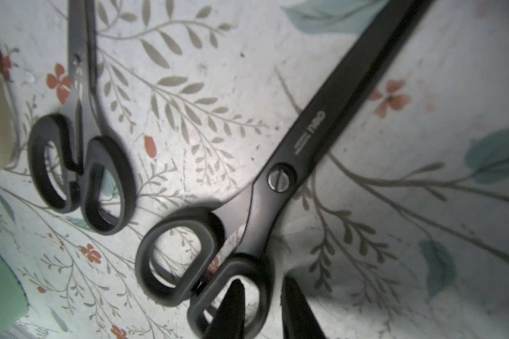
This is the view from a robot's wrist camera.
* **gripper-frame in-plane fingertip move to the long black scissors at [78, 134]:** 0.093 metres left; 0.062 metres up
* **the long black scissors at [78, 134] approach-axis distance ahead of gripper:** 0.029 metres
